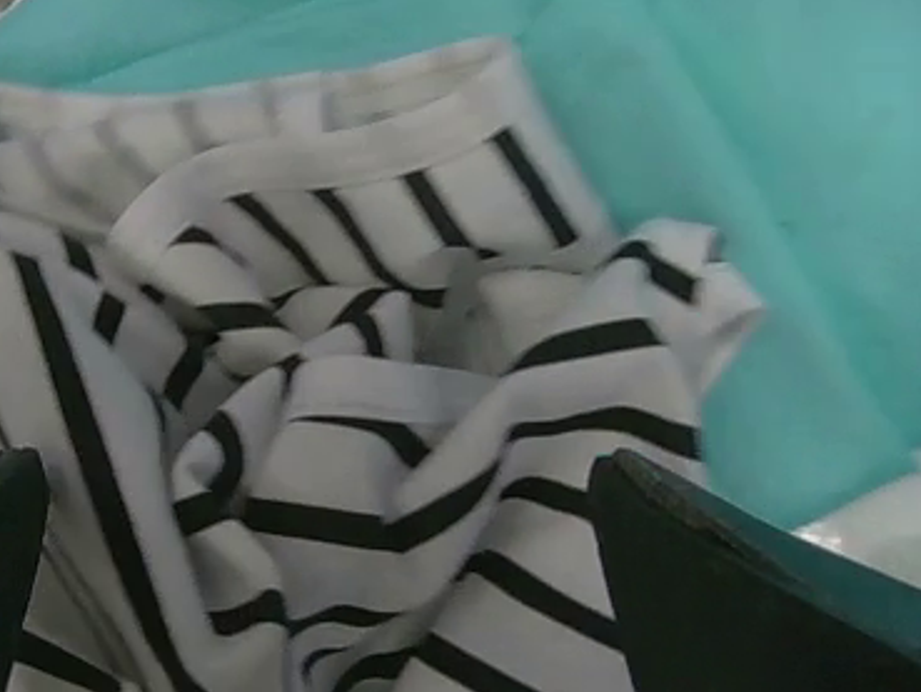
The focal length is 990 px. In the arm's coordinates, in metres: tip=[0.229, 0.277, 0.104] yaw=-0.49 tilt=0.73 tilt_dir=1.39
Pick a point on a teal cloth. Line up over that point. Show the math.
Teal cloth: at (752, 33)
Spot straight below the gripper: (322, 455)
Gap right in the image ≈ 0.066 m
Gap up in the image ≈ 0.068 m
Image right, in the arm's axes = (cos(yaw), sin(yaw)) = (cos(-0.49), sin(-0.49)) = (0.882, -0.471)
Image up, in the arm's axes = (-sin(yaw), cos(yaw)) = (0.471, 0.882)
Move = gap right × image right + gap up × image up = 0.066 × (0.882, -0.471) + 0.068 × (0.471, 0.882) = (0.090, 0.029) m
New position = tip + move = (0.229, 0.277) + (0.090, 0.029) = (0.319, 0.306) m
Length of the move = √(0.090² + 0.029²) = 0.095 m
Lined up to begin with (within 0.02 m)? 0.095 ≥ 0.02, so no
